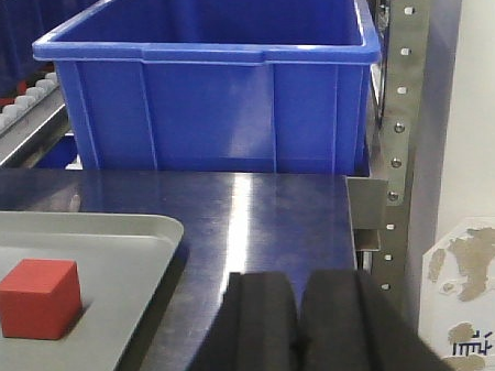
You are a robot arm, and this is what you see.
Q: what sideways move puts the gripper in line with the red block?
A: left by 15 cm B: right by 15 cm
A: A
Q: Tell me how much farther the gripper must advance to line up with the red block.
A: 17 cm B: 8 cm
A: A
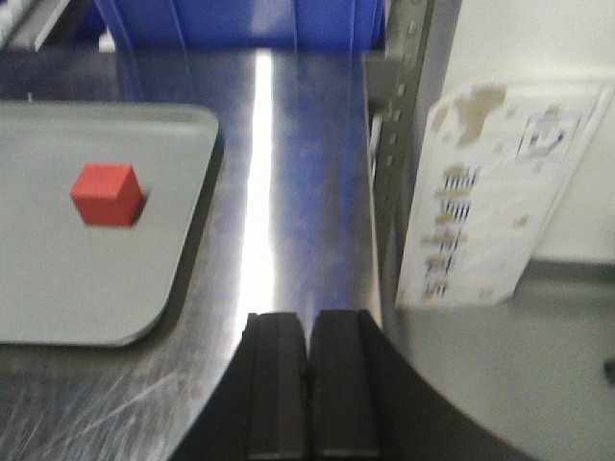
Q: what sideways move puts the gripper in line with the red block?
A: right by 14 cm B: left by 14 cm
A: B
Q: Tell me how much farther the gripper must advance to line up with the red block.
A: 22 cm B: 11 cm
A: A
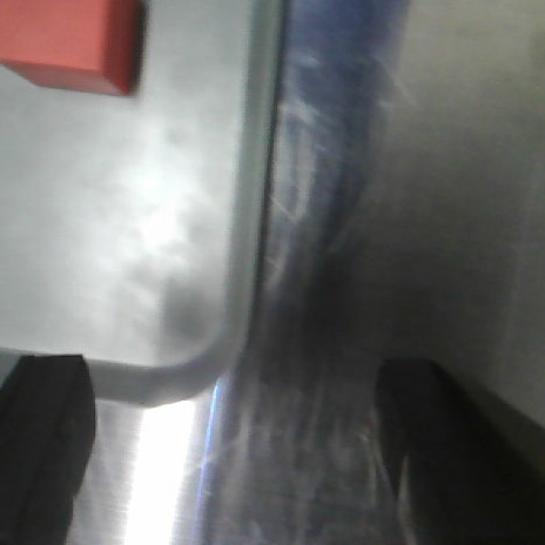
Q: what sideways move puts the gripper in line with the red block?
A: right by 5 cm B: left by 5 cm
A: B
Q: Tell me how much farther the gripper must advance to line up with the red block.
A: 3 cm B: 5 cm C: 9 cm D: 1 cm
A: C
